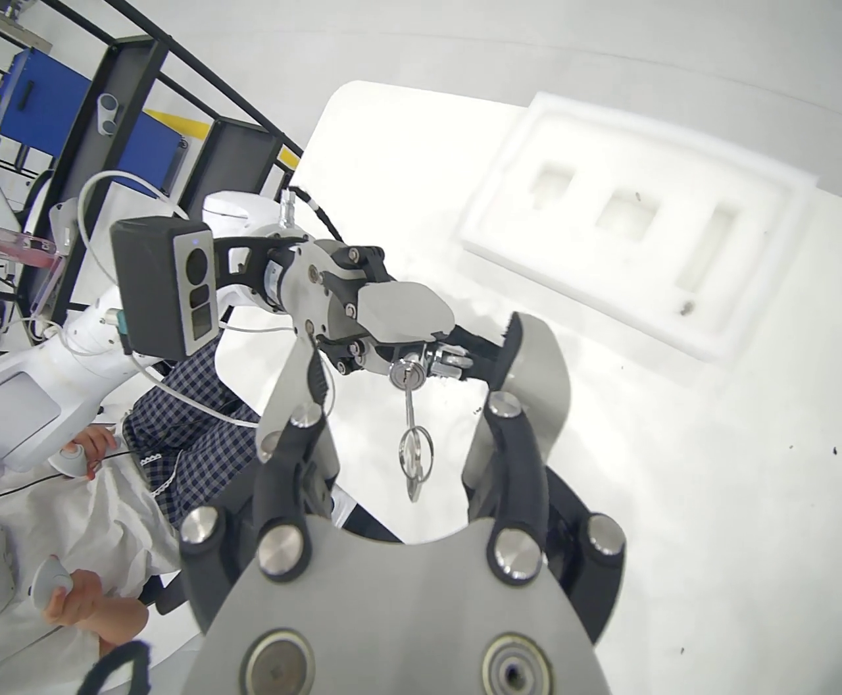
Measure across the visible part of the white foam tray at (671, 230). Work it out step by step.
True size ≈ 21.1 cm
Edge pixels: (593, 306), (677, 127)
Size in the image = √((677 − 593)² + (306 − 127)²) = 198 px
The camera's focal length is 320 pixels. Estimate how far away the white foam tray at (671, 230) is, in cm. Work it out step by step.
Distance = focal length × true size / size in the image = 320 × 21.1 / 198 = 34.1 cm
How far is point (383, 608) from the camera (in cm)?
5.2
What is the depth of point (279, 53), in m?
1.535
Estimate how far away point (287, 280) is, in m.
0.227
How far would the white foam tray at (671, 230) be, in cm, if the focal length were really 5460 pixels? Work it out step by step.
Distance = focal length × true size / size in the image = 5460 × 21.1 / 198 = 581.8 cm
